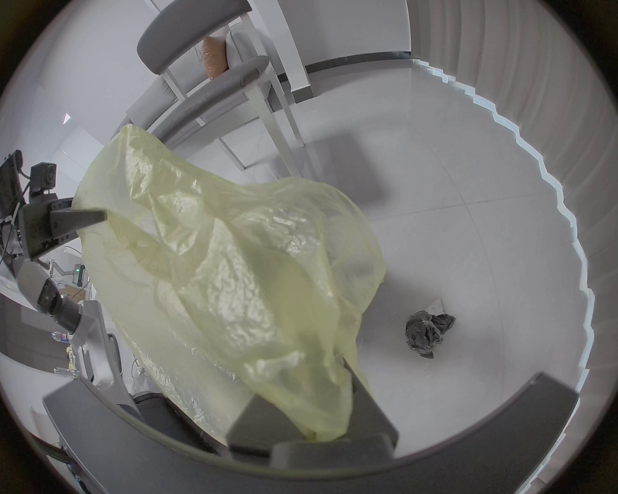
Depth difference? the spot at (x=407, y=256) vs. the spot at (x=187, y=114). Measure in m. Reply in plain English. Subtracting the depth of the spot at (x=187, y=114) from that of the spot at (x=407, y=256) gives 0.211 m.
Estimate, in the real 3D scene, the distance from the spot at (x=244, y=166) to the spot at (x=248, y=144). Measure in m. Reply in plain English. The direct distance between the spot at (x=244, y=166) and the spot at (x=248, y=144) works out to 0.215 m.
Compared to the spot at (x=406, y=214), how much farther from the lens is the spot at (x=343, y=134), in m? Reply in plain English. The depth of the spot at (x=343, y=134) exceeds that of the spot at (x=406, y=214) by 0.210 m.
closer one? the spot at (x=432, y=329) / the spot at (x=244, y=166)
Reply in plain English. Of the spot at (x=244, y=166) and the spot at (x=432, y=329), the one nearer the lens is the spot at (x=432, y=329).
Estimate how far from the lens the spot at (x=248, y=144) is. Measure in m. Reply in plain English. The camera depth at the spot at (x=248, y=144) is 0.894 m.
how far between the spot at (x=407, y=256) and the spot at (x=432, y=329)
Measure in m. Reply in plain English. The spot at (x=432, y=329) lies at a distance from the spot at (x=407, y=256) of about 0.234 m.
